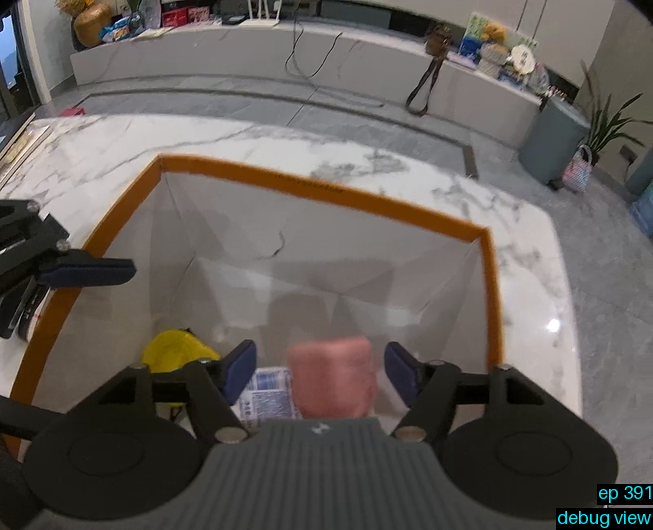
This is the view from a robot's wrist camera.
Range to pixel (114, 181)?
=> Somewhere near 31.1 cm.
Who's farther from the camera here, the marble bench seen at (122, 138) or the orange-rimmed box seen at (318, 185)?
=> The more distant is the marble bench.
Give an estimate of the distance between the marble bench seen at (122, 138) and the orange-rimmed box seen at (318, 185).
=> Best guess: 39.7 cm.
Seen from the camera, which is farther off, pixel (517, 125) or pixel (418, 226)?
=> Pixel (517, 125) is further.
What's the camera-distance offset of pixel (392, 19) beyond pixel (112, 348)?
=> Estimated 97.6 cm.
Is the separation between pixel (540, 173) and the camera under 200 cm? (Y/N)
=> Y
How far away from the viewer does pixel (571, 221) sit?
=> The depth is 101.1 cm.
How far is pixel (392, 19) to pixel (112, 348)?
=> They're about 174.7 cm apart.
